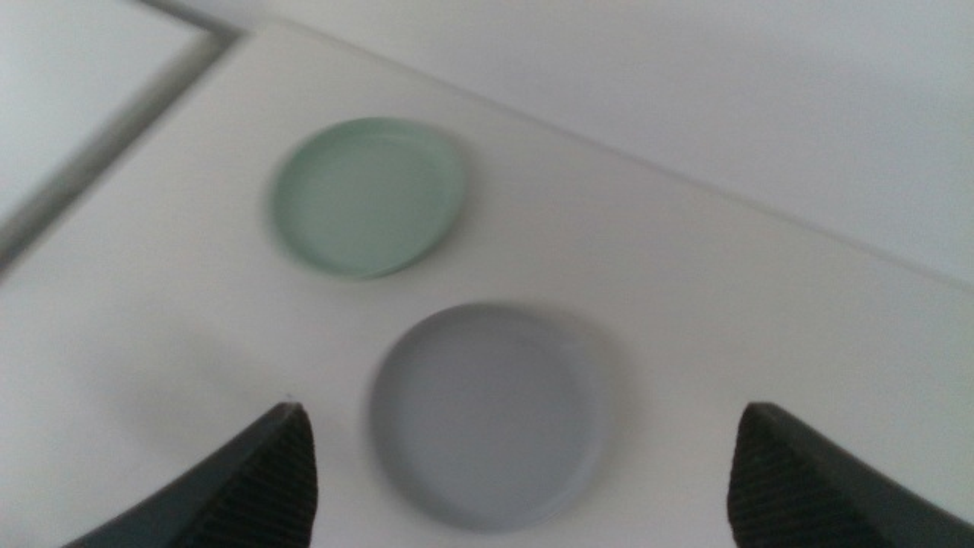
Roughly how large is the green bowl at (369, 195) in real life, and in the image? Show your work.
Actual size ≈ 19.0 cm
Edges: (271, 197), (464, 197)
Apparent size = 464 - 271 = 193 px
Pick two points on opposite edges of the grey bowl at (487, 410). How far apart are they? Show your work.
Actual size ≈ 18.6 cm
Edges: (381, 366), (603, 468)
Apparent size = √((603 - 381)² + (468 - 366)²) = 244 px
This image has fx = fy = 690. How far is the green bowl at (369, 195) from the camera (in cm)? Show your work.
Depth = focal length × actual size / apparent size = 690 × 19.0 / 193 = 67.9 cm
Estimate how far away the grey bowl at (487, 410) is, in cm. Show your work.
Depth = focal length × actual size / apparent size = 690 × 18.6 / 244 = 52.6 cm
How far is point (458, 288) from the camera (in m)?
0.594
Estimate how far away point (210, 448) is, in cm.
54.3
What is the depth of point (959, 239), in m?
0.508
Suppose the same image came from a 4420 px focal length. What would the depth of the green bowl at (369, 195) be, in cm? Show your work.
Depth = focal length × actual size / apparent size = 4420 × 19.0 / 193 = 435.1 cm
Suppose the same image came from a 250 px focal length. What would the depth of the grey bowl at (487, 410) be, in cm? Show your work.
Depth = focal length × actual size / apparent size = 250 × 18.6 / 244 = 19.1 cm
